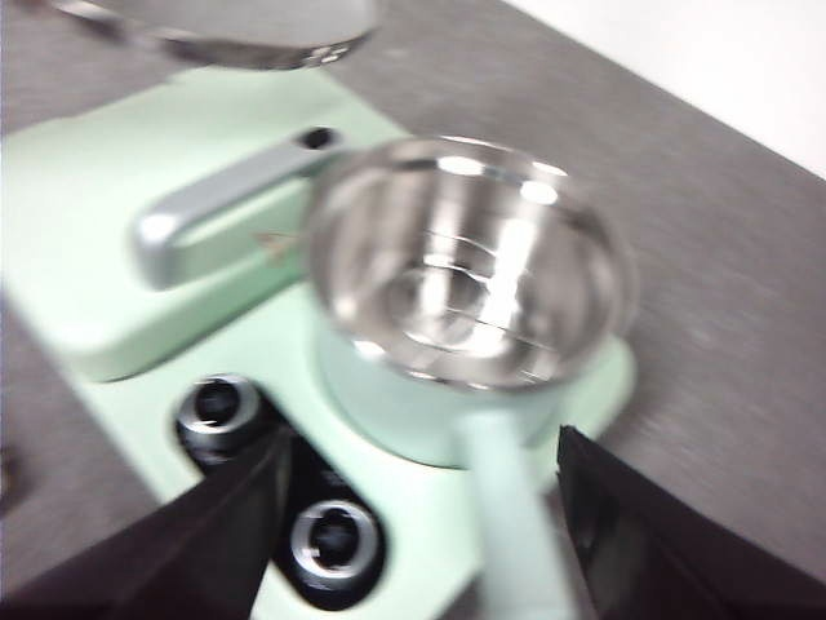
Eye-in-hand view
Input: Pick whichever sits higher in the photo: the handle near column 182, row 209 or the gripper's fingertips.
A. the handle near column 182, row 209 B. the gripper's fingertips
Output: A
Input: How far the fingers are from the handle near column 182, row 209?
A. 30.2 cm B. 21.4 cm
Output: B
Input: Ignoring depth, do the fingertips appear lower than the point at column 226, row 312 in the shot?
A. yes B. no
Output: A
